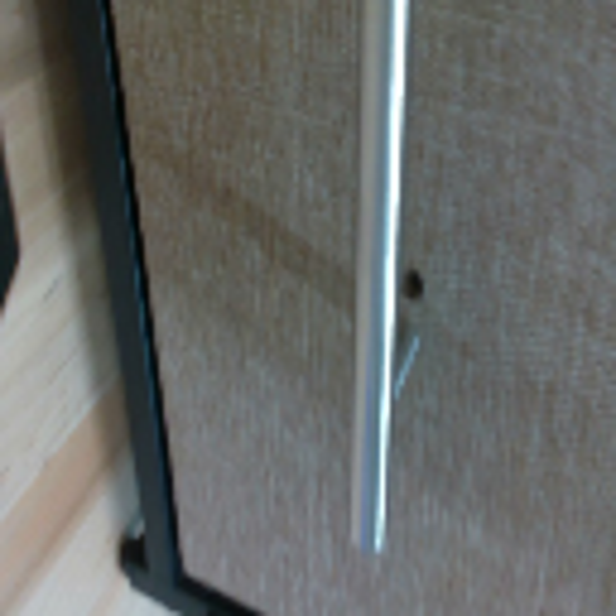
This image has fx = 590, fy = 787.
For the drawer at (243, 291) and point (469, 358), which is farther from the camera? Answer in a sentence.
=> When the drawer at (243, 291) and point (469, 358) are compared by camera distance, the farther is the drawer at (243, 291).
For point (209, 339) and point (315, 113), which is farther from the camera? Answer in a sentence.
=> When point (209, 339) and point (315, 113) are compared by camera distance, the farther is point (209, 339).
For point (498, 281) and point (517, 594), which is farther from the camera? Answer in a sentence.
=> When point (498, 281) and point (517, 594) are compared by camera distance, the farther is point (517, 594).
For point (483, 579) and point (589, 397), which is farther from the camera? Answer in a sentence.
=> When point (483, 579) and point (589, 397) are compared by camera distance, the farther is point (483, 579).
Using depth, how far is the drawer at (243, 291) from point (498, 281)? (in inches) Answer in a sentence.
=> Point (498, 281) lies at a distance from the drawer at (243, 291) of about 3 inches.
